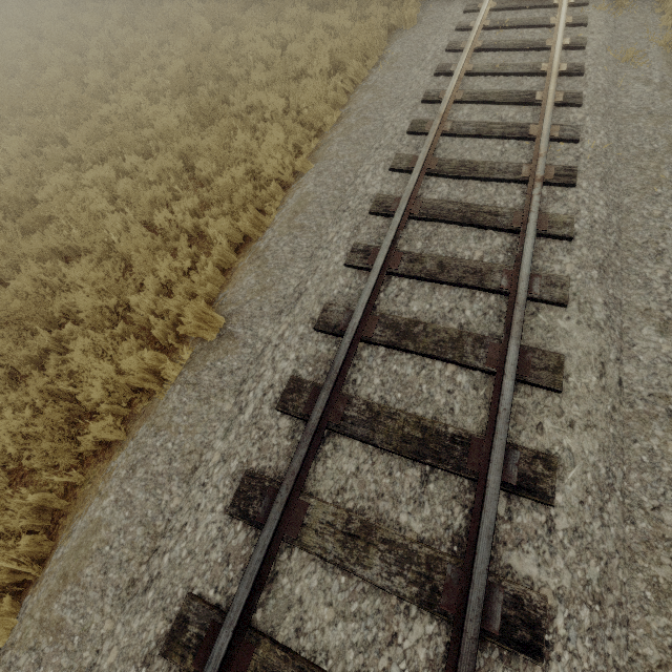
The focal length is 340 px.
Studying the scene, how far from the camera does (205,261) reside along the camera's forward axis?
5426mm

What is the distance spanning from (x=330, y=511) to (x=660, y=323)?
377cm

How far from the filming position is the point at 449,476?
287cm

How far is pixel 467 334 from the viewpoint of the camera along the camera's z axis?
11.4ft

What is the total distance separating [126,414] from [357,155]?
17.4 ft

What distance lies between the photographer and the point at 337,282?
4.15m

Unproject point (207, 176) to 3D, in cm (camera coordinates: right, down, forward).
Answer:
(-255, -315, 666)

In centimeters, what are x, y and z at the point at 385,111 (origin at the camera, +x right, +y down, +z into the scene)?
(94, -422, 633)

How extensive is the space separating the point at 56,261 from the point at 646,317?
28.1 ft

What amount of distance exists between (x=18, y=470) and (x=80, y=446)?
2.81ft

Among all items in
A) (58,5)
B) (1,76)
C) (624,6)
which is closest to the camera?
(624,6)

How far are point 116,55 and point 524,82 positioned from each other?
1306 cm

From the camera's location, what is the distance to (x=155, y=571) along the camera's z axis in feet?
9.49

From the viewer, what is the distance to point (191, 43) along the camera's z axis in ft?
32.7

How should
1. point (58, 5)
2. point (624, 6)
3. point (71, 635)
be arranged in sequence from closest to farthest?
point (71, 635)
point (624, 6)
point (58, 5)

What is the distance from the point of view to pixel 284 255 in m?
4.76

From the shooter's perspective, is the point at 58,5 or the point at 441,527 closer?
the point at 441,527

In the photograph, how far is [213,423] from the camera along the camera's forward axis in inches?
142

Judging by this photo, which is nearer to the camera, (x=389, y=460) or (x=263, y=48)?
(x=389, y=460)

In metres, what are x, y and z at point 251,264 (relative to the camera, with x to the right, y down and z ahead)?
(-1.22, -1.04, 4.86)

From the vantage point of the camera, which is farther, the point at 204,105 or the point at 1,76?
the point at 1,76

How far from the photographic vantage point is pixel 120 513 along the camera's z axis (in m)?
3.27

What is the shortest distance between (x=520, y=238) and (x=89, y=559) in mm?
5565
